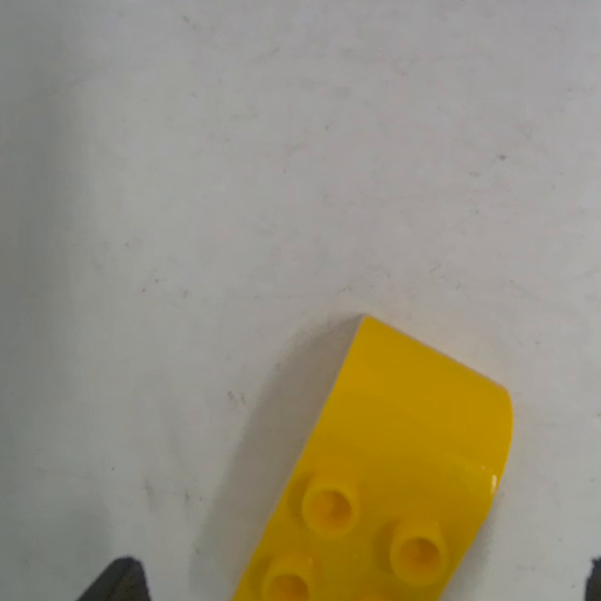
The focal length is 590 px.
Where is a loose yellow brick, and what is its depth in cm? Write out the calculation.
Position in the image: (375, 515)
Opposite edges: (294, 471), (466, 553)
Size in pixels = sqrt((466 - 294)^2 + (553 - 471)^2) = 191 px
Real size: about 3.0 cm
Depth = focal length * real size / size in pixels = 590 * 3.0 / 191 = 9.3 cm
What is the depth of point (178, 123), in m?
0.105
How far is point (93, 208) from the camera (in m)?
0.109
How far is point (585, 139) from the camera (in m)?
0.101
